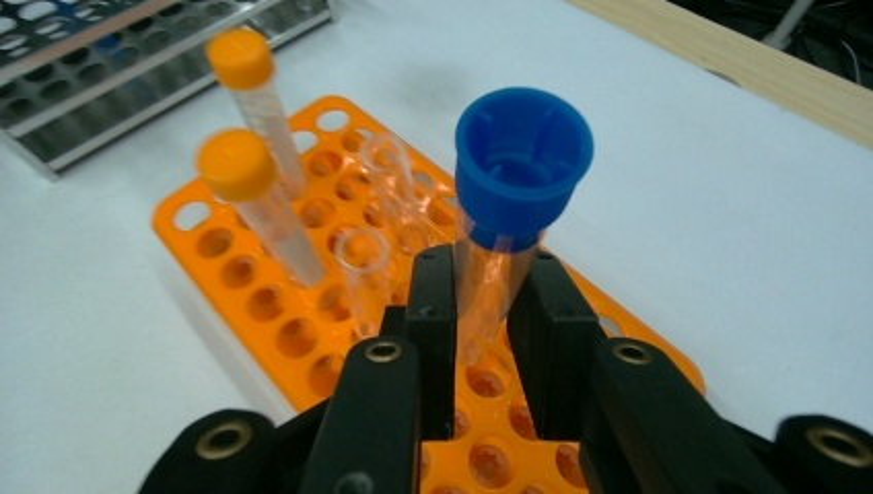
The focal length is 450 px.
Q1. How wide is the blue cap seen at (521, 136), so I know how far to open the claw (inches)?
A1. roughly 0.6in

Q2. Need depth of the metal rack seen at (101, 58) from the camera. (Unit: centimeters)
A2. roughly 29.1cm

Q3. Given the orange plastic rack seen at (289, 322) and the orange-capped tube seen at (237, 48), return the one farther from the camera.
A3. the orange plastic rack

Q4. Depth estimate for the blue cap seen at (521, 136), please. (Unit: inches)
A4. roughly 2.4in

